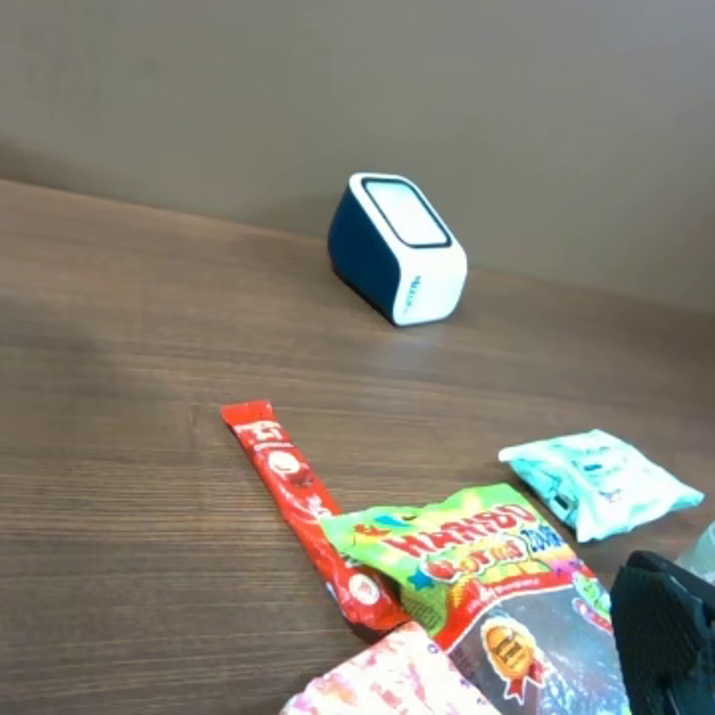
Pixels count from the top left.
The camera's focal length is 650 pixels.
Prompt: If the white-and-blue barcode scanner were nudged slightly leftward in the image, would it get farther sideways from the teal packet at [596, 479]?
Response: Yes

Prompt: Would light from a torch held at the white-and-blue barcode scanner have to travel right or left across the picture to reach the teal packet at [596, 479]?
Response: Right

